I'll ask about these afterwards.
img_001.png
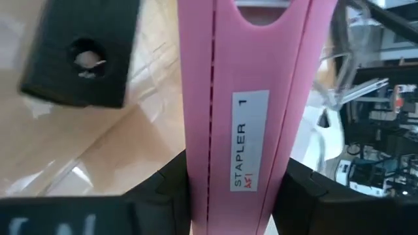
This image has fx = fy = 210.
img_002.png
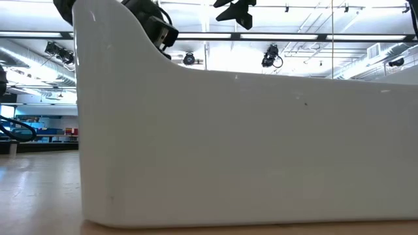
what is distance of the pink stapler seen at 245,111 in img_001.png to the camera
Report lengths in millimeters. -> 60 millimeters
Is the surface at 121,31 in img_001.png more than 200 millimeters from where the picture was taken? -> No
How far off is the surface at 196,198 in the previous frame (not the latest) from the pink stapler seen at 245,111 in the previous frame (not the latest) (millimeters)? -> 40 millimeters
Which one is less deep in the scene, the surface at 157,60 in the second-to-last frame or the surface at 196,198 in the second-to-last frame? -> The surface at 196,198 in the second-to-last frame
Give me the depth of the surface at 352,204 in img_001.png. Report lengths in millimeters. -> 45 millimeters
